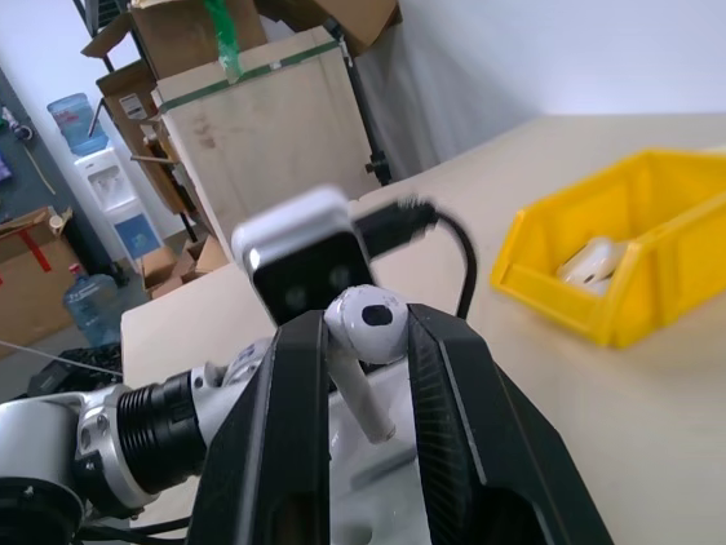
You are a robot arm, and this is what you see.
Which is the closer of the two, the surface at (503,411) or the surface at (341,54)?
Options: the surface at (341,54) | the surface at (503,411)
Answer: the surface at (503,411)
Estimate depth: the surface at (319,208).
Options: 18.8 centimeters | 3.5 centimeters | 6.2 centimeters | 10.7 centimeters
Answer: 18.8 centimeters
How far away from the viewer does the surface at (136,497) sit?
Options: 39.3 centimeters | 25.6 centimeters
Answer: 25.6 centimeters
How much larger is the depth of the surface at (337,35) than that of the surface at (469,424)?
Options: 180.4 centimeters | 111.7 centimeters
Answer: 111.7 centimeters
